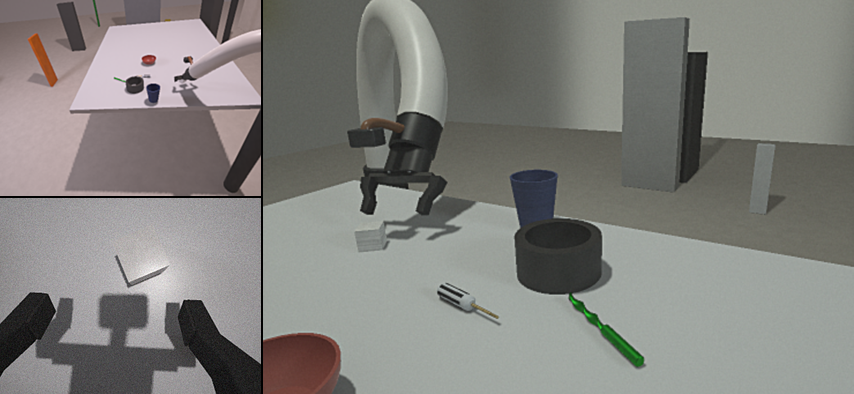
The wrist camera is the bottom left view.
Input: From this vantage point, how far off is the block at pixel 141,254? No need to be exact. Say it as you would aloud.
Output: ten centimetres
Input: Given 29 centimetres, is the spot at pixel 71,321 nearer the camera than that?
Output: yes
Input: distance from camera to the spot at pixel 221,239? No need to be exact. Say it as you would aloud.
Output: twelve centimetres
